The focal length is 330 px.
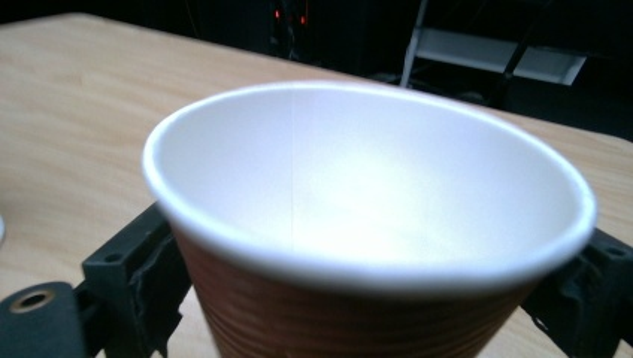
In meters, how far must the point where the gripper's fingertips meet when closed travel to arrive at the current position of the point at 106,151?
0.222

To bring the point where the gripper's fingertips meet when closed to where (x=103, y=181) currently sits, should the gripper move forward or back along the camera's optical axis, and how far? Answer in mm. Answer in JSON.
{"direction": "forward", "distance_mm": 111}

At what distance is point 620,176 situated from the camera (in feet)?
0.886

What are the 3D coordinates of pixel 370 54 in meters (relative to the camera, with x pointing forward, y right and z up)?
(1.741, 0.296, 0.669)

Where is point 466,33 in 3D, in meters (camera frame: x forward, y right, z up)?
(1.601, 0.748, 0.722)

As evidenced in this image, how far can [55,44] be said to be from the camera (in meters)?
0.423

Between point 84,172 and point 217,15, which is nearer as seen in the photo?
point 84,172

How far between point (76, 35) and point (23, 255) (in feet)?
1.367

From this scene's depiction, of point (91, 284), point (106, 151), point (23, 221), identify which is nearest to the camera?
point (91, 284)

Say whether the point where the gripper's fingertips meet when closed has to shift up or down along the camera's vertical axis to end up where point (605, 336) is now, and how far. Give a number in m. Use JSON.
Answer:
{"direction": "down", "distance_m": 0.024}

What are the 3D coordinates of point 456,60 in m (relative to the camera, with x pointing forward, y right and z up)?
(1.675, 0.727, 0.614)

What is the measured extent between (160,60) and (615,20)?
33.32 inches

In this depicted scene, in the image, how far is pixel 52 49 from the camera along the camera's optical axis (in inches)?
16.02

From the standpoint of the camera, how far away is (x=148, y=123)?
0.943ft

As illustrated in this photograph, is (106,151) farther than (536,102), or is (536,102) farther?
(536,102)

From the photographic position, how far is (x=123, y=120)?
0.942ft

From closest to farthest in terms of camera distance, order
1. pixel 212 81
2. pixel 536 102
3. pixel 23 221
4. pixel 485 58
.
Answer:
pixel 23 221, pixel 212 81, pixel 536 102, pixel 485 58

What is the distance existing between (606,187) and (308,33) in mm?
1925

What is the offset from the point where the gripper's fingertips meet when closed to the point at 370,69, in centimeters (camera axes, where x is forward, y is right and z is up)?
(172.3, 30.3, 62.6)

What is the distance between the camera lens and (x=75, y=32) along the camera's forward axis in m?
0.468

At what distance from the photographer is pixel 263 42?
158.6 centimetres

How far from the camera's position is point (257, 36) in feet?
5.124

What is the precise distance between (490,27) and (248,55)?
61.93 inches

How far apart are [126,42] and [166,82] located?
163mm

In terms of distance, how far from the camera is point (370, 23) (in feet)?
5.242

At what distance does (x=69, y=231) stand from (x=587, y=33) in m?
0.941
